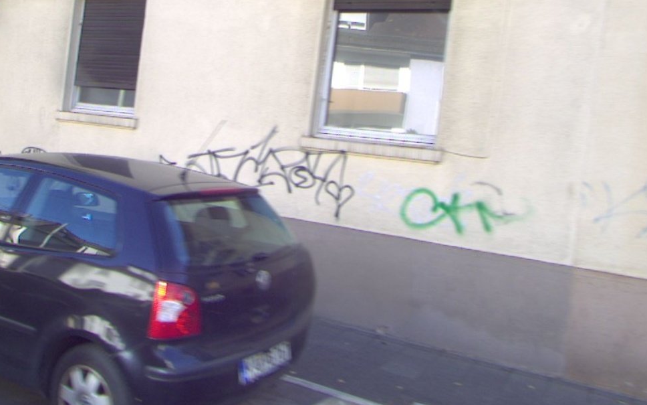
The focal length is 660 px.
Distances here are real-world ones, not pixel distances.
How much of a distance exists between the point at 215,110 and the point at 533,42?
335cm

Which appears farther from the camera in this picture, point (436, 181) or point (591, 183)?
point (436, 181)

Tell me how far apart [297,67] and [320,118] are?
1.87 ft

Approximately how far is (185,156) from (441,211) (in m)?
2.98

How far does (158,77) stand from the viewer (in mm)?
7704

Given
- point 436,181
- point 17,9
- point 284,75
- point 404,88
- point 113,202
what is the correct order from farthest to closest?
point 404,88 → point 17,9 → point 284,75 → point 436,181 → point 113,202

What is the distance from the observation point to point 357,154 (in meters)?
6.75

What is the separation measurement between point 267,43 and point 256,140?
1029 mm

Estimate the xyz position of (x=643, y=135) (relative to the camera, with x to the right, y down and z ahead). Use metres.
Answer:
(2.61, -0.54, 5.93)

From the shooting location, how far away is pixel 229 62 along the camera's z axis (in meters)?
7.32

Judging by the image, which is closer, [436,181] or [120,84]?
[436,181]

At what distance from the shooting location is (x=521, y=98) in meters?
6.24

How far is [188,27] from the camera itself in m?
7.56

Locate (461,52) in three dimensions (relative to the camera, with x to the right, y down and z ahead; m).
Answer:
(1.27, -1.36, 6.43)

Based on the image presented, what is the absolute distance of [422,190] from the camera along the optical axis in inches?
259

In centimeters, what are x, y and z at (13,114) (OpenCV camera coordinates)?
(-431, -117, 862)

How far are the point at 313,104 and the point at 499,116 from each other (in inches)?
72.2

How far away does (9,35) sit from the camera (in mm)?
8650

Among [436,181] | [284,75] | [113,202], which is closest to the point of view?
[113,202]

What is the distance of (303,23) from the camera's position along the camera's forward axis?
22.9ft

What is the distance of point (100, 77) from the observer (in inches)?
322

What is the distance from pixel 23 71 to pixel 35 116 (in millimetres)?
682

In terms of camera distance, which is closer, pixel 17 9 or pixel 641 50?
pixel 641 50
